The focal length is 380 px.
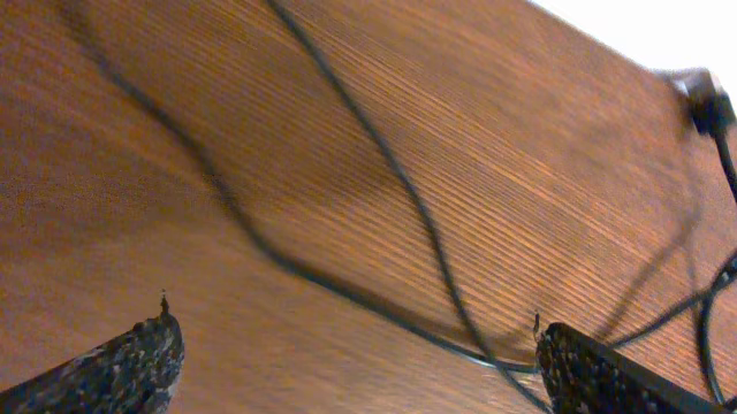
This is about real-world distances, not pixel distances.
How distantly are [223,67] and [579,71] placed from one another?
0.530 ft

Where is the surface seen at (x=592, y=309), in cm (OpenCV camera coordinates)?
(9.7, 4.4, 16.1)

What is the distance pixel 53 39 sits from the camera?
14.0 centimetres

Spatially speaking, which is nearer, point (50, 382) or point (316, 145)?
point (50, 382)

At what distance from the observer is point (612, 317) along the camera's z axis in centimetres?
16.2

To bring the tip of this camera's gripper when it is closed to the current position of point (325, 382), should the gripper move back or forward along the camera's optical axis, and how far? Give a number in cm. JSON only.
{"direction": "forward", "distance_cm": 4.3}

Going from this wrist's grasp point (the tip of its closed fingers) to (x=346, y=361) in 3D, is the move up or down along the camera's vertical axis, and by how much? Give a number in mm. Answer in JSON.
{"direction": "down", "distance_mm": 24}

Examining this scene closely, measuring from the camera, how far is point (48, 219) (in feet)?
0.428

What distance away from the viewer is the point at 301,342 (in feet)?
0.455

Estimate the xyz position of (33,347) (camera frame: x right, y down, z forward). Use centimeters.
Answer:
(-11.2, 4.7, 12.4)

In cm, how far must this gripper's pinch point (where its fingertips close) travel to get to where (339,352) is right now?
5.1

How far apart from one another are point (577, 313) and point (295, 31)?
0.169m

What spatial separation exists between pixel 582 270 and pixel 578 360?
94 millimetres

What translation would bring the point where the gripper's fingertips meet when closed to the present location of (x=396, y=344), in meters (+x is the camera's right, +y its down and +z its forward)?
(0.011, 0.019, 0.049)

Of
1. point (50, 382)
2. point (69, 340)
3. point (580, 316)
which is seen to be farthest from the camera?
point (580, 316)

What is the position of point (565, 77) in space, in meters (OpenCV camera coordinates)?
(0.093, -0.062, 0.176)

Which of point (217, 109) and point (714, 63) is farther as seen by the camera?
point (714, 63)

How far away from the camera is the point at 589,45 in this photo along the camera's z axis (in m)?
0.180

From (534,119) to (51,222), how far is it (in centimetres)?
19.7

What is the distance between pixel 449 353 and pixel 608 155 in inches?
4.63

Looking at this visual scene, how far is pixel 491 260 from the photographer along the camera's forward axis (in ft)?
0.512

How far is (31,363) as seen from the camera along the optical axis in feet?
0.405

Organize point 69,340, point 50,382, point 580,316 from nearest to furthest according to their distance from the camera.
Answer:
point 50,382, point 69,340, point 580,316

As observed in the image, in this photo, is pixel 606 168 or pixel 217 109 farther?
pixel 606 168

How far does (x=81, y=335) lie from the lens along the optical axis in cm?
12.7

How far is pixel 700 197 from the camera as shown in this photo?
0.179 m

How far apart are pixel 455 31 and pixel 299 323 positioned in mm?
143
